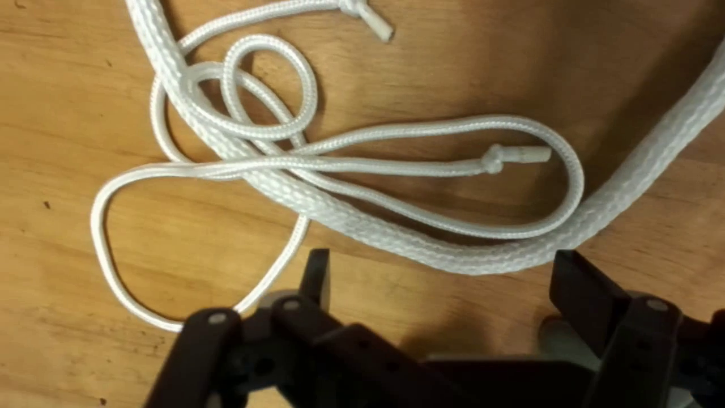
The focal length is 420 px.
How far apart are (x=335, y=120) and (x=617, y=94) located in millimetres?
120

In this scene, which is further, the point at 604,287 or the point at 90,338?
the point at 90,338

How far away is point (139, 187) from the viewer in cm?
22.4

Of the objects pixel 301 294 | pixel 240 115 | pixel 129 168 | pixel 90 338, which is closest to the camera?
pixel 301 294

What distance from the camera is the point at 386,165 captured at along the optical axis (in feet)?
0.62

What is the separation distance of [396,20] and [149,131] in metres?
0.13

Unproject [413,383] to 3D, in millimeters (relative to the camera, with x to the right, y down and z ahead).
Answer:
(9, 33, 78)

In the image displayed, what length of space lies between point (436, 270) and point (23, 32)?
0.23m

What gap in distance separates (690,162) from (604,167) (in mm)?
33

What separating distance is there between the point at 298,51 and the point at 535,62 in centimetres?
10.1

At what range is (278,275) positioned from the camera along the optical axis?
228 millimetres

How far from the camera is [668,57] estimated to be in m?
0.16

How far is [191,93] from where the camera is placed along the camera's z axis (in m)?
0.18

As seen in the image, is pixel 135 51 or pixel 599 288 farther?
pixel 135 51

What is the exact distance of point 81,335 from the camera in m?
0.27

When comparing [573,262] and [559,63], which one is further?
[559,63]

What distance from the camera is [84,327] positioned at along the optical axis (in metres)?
0.27

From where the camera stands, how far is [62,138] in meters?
0.22

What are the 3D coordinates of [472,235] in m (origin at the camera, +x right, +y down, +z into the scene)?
(0.052, 0.014, 0.200)

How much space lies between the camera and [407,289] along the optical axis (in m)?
0.22

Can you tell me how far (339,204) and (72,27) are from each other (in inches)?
6.03

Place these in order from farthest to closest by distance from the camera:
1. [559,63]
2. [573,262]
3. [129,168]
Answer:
[129,168] → [559,63] → [573,262]

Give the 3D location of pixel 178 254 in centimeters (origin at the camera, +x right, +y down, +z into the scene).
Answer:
(-10.5, 2.7, 23.5)
